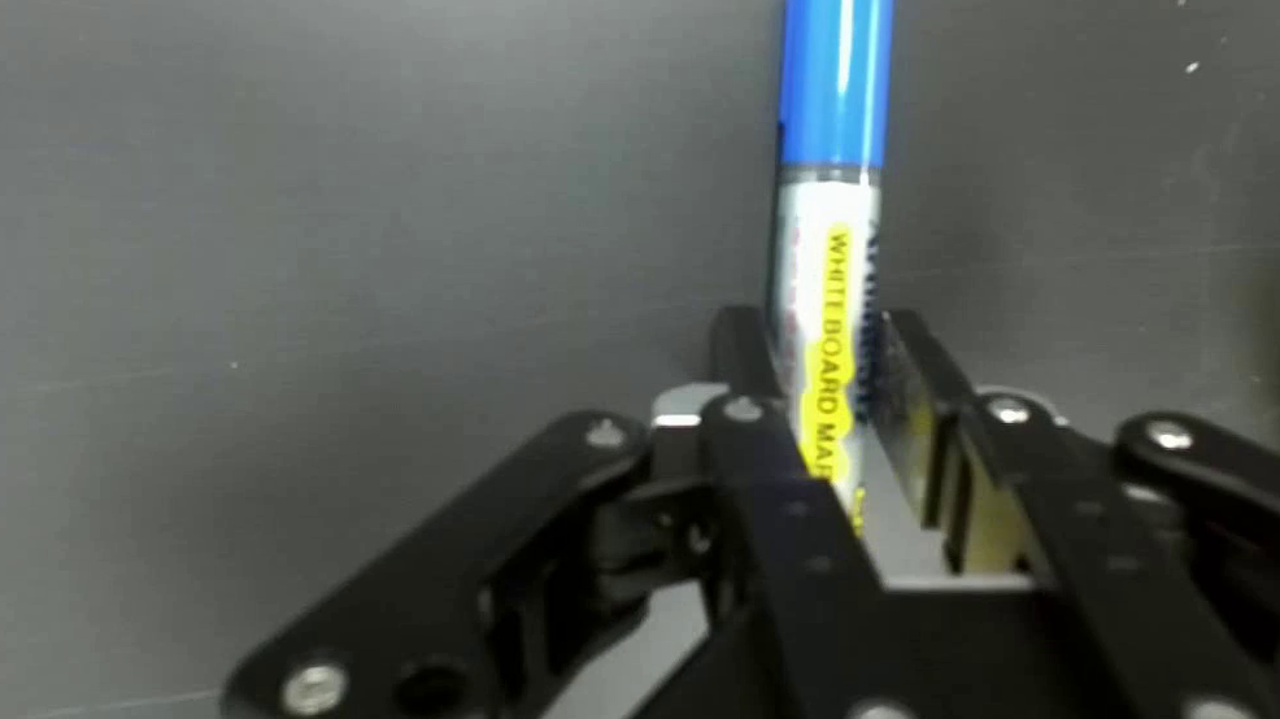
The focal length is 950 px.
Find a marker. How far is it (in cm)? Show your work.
Location: (837, 20)
Edges: (774, 237), (875, 243)
Size in the image = sqrt((875 - 774)**2 + (243 - 237)**2) = 101 px
Real size ~ 1.8 cm
Distance = focal length * real size / size in the image = 950 * 1.8 / 101 = 16.9 cm
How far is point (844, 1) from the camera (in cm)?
16.5
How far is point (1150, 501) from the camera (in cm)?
11.5
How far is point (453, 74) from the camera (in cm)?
17.2
